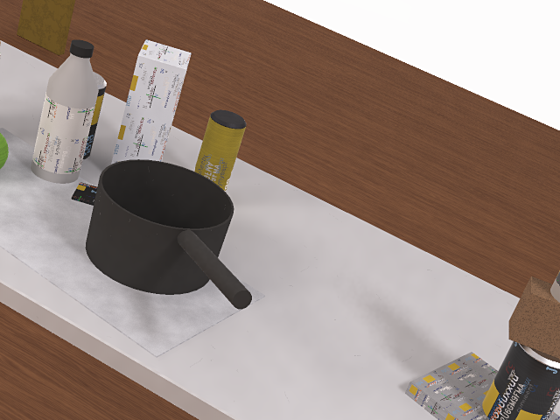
Query: What distance is the box @ (151,102) from the camera at? No need to be exact.
Result: 1.3 m
Query: What distance is the bottle @ (66,117) from the camera at? No need to be exact.
Result: 1.3 m
Query: What distance is the can @ (220,147) from the camera at? No need to be exact.
Result: 1.4 m
Query: What distance is the spot at pixel (487,349) from the camera at? No need to be exact.
Result: 1.3 m
